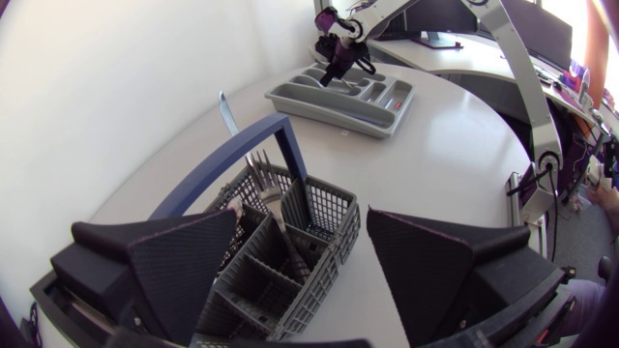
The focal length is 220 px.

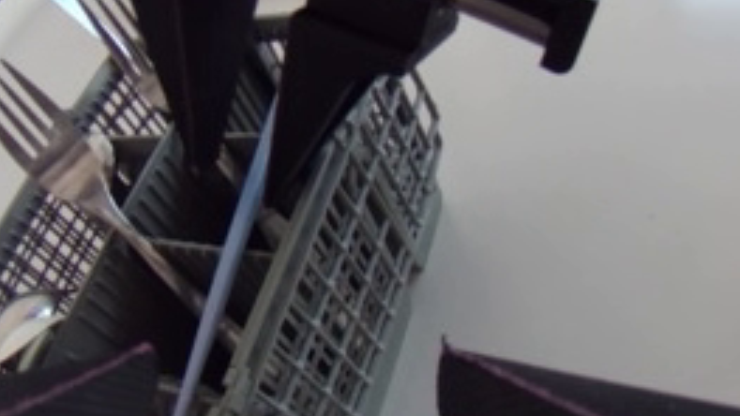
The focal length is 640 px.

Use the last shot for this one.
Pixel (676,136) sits 305 mm from the camera.
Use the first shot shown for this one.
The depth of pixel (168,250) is 53 mm.
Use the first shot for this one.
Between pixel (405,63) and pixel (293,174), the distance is 915 mm.
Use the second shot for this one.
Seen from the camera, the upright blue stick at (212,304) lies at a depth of 179 mm.
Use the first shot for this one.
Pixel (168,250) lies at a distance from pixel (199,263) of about 19 mm.
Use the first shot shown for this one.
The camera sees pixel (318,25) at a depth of 426 mm.
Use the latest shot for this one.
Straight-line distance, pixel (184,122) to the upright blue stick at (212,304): 61 mm.
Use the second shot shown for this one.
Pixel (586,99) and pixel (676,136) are 56 mm apart.
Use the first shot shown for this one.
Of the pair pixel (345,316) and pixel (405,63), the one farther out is pixel (405,63).
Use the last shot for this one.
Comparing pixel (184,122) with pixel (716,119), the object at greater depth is pixel (716,119).
